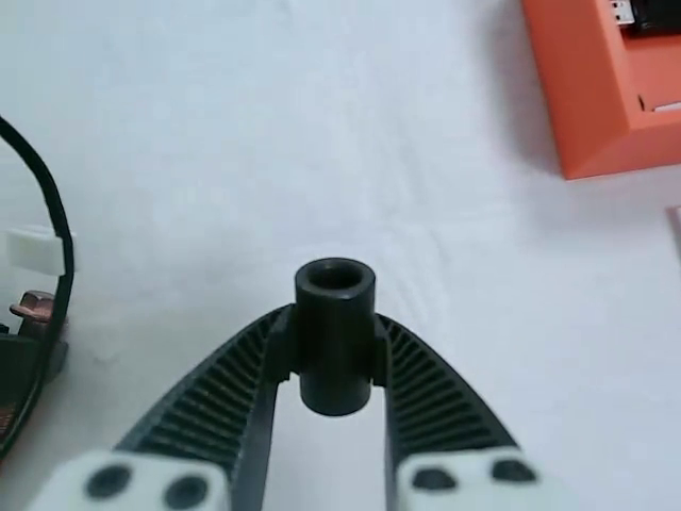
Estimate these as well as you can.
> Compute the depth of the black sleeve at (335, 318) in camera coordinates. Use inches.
4.7 in.
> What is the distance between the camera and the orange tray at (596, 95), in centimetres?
17.9 cm.
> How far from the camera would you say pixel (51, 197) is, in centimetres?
21.1 cm.
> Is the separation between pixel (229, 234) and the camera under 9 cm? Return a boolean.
False
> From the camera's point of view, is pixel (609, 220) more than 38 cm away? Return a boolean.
False
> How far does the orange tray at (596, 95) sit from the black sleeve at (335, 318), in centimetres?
13.5 cm.
